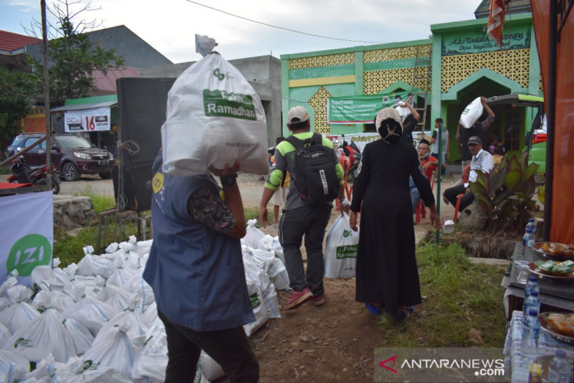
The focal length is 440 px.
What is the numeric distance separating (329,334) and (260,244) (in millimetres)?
1399

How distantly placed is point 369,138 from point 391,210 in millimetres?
9589

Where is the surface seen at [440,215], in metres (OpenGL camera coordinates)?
(2.63, -0.41, -7.51)

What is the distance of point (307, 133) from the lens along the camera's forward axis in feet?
12.5

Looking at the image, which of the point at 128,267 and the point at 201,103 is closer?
the point at 201,103

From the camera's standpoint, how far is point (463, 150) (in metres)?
8.21

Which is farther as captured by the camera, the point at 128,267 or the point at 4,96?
the point at 4,96

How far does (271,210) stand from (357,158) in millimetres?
3259

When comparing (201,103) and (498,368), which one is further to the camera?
(498,368)

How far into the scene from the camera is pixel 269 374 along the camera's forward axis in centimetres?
300

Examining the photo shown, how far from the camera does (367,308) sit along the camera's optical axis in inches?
145

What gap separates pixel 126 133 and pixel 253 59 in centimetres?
1529

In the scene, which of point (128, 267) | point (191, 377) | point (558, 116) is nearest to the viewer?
point (191, 377)

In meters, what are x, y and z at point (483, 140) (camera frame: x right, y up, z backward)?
(3.81, 0.98, -8.52)

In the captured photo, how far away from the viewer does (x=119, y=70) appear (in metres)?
21.5

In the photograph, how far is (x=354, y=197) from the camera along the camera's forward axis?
344 cm

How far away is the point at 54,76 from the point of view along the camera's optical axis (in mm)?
17844

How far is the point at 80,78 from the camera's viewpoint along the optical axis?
18.3 metres

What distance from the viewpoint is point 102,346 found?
2545mm

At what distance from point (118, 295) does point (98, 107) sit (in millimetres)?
14888

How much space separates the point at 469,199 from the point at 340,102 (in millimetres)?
8498

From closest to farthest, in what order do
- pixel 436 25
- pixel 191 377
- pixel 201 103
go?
pixel 201 103 → pixel 191 377 → pixel 436 25

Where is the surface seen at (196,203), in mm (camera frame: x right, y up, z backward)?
(-366, -47, -1773)
